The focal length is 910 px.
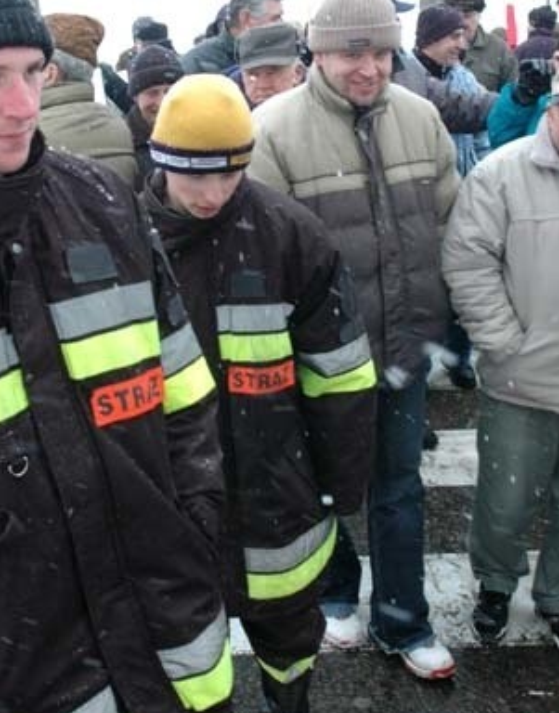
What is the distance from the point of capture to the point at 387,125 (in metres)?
2.88

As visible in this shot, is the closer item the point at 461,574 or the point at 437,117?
the point at 437,117

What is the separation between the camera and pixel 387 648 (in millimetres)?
3227

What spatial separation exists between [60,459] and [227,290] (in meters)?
0.83

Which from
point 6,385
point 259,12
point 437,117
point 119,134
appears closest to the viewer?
point 6,385

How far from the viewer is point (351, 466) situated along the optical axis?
254 cm

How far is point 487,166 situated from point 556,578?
150cm

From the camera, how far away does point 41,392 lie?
62.1 inches

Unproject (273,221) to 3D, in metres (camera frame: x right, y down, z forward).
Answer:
(-0.01, -0.34, 2.34)

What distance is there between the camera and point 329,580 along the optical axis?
3386 millimetres

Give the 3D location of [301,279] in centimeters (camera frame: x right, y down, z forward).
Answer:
(6, -20, 236)

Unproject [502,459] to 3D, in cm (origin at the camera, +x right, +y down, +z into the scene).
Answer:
(78, 36, 323)

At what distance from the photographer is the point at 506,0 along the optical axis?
23.7 feet

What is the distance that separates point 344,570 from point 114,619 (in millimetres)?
1808

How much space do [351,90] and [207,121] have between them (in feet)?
2.69

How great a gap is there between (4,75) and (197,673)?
1.18 m

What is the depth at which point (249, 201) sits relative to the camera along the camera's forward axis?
7.67 feet

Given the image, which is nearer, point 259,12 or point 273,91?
point 273,91

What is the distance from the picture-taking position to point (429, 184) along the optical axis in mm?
2960

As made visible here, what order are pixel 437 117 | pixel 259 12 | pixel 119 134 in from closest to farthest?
pixel 437 117 → pixel 119 134 → pixel 259 12

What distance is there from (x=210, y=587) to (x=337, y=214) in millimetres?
1375

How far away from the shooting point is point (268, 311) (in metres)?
2.32

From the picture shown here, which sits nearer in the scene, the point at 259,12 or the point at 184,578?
the point at 184,578
